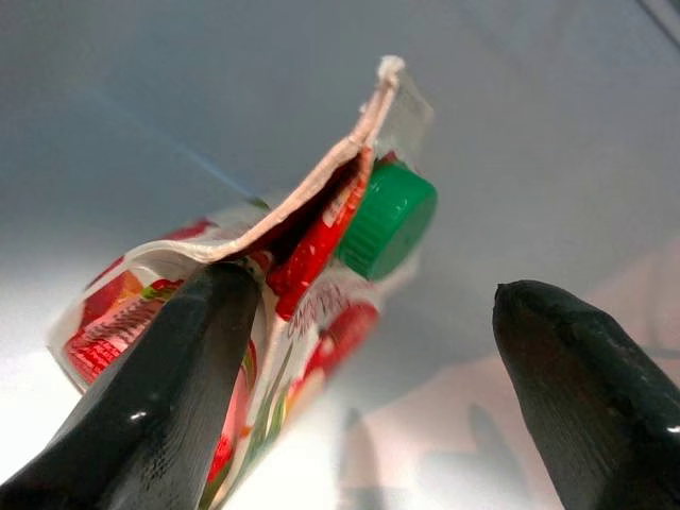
Input: Pick the farther one: the point at <651, 398> or the point at <394, 199>.
Output: The point at <394, 199> sits farther back.
Input: So how far away from us is the point at <574, 347> in this picture?
Output: The depth is 70 mm.
Input: Work out how far the point at <418, 458> is from the camera's viewpoint.
Output: About 172 mm.
